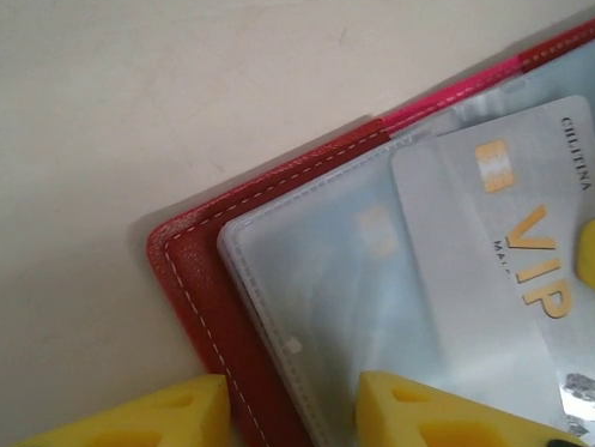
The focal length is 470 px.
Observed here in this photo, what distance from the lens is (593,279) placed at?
0.368 ft

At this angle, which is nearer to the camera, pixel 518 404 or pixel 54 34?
pixel 54 34

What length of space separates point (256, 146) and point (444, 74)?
51mm

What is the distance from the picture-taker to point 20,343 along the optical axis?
0.08 metres

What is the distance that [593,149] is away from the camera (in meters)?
0.12

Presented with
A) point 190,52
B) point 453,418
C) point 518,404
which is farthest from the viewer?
point 518,404

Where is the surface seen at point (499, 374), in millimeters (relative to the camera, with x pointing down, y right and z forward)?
(35, 47, 110)

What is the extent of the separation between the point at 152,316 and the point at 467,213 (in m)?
0.07

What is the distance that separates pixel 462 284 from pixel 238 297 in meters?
0.05

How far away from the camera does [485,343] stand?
10.9cm

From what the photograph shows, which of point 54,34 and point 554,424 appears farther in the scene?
point 554,424

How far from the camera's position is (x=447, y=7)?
114 millimetres

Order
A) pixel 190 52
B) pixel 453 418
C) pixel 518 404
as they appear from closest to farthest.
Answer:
pixel 453 418 → pixel 190 52 → pixel 518 404

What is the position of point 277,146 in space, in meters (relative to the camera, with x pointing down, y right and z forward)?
(-0.016, -0.004, 0.098)

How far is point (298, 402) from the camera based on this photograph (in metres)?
0.10

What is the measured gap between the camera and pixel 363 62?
0.11m

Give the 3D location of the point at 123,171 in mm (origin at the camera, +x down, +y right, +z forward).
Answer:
(-10, -32, 87)

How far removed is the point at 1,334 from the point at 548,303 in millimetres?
117

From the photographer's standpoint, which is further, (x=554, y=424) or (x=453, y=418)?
(x=554, y=424)

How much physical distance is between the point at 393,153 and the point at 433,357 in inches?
1.80

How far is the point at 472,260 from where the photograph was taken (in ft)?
0.35

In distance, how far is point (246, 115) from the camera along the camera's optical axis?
95mm
